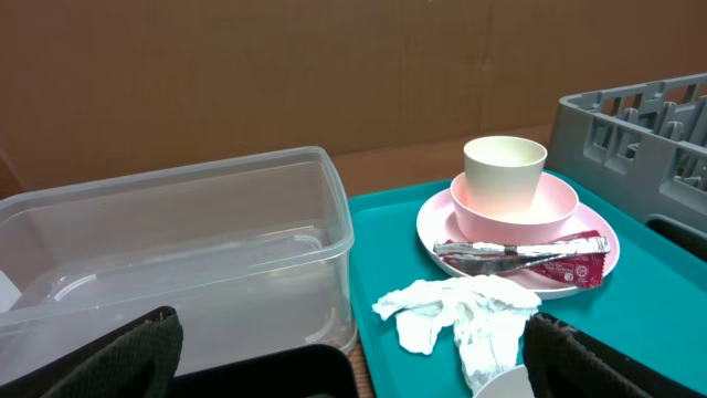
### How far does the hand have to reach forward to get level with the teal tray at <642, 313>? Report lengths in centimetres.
14.1 centimetres more.

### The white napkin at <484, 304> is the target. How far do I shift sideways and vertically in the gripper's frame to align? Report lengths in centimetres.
The alignment correction needed for the white napkin at <484, 304> in the tool frame is 10.1 centimetres to the right and 12.2 centimetres down.

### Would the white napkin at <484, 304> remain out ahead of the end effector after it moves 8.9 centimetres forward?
yes

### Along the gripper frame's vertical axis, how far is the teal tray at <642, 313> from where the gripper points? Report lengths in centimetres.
In the tool frame, the vertical correction needed to align with the teal tray at <642, 313> is 13.0 centimetres down.

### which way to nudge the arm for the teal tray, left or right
I'd say right.

